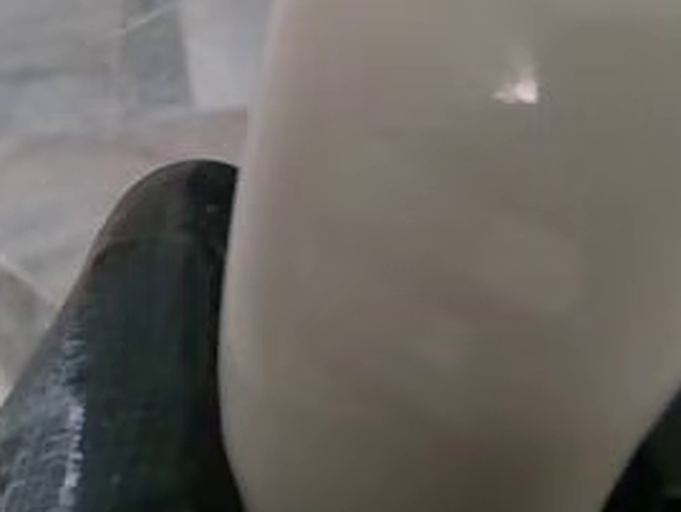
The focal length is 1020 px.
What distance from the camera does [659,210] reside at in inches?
2.76

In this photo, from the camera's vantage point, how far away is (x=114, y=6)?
1.131 meters

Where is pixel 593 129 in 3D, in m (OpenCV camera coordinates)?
(0.016, -0.008, 0.068)

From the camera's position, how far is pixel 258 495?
0.216ft

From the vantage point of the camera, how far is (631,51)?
0.065m

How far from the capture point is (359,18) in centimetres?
7.0

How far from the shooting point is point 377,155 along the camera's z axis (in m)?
0.073

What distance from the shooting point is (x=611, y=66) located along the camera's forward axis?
65 mm

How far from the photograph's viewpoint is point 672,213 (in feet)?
0.231

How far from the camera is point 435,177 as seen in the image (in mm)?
72
